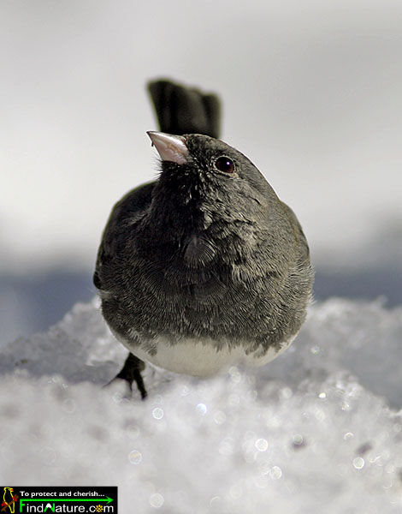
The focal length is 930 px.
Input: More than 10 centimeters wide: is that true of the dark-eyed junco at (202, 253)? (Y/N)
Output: N.
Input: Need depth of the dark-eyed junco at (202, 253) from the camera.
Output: Roughly 27.4 centimeters.
